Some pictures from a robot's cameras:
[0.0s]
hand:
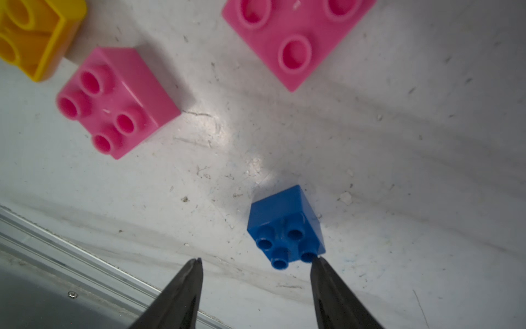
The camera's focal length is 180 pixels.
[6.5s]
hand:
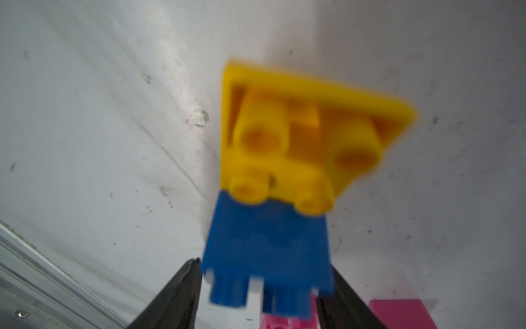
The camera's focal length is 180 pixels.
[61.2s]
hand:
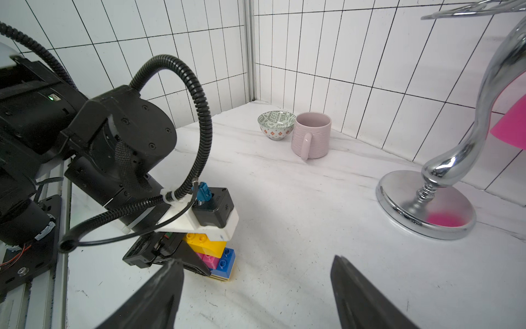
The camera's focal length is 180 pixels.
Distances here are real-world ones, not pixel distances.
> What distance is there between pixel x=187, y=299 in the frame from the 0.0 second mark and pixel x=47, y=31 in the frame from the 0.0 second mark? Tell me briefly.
That's roughly 0.108 metres.
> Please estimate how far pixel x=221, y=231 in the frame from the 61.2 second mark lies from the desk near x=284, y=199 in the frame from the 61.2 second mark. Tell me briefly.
Around 0.228 metres.
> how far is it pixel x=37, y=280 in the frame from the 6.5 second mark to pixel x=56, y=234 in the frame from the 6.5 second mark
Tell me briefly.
That's roughly 0.075 metres.
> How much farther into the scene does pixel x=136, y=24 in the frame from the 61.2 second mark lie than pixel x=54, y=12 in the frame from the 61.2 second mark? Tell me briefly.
Approximately 0.100 metres.
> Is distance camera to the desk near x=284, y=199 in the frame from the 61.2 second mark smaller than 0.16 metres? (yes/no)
No.
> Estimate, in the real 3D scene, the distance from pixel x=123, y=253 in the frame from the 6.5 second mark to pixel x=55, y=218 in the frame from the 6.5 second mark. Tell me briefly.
That's roughly 0.038 metres.
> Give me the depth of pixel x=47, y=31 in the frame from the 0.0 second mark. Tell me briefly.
Approximately 0.064 metres.
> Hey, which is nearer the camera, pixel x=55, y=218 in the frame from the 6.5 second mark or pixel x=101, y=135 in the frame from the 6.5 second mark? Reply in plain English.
Pixel x=101, y=135 in the frame from the 6.5 second mark, by the look of it.
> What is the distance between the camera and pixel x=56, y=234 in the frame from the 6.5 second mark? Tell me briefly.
It's 0.107 metres away.
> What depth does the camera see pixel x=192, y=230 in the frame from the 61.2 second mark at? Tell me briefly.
I'd estimate 0.197 metres.
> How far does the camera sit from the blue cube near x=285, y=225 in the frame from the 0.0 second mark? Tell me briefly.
I'd say 0.087 metres.
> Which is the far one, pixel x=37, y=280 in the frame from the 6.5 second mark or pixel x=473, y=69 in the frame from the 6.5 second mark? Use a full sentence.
The more distant is pixel x=37, y=280 in the frame from the 6.5 second mark.
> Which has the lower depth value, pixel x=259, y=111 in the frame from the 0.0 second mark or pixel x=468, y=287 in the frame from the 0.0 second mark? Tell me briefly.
Pixel x=259, y=111 in the frame from the 0.0 second mark.
